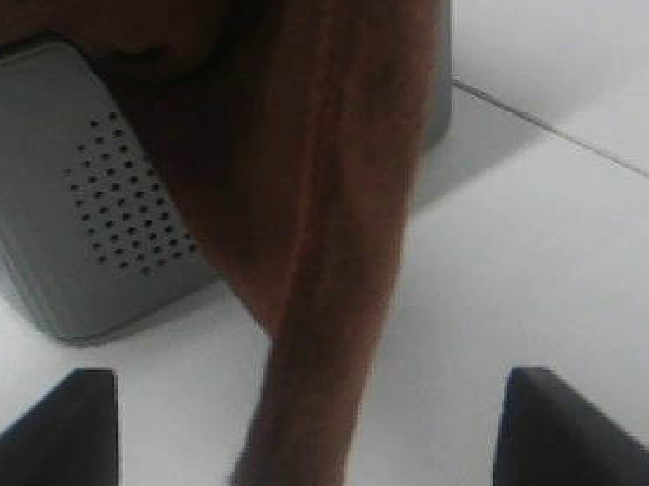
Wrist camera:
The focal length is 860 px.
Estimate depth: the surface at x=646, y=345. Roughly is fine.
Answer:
Close to 41 centimeters.
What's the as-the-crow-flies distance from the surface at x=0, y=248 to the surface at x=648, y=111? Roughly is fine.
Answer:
Around 37 centimeters, point to point.
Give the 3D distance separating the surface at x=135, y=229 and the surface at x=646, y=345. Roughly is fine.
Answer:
I'd say 25 centimeters.
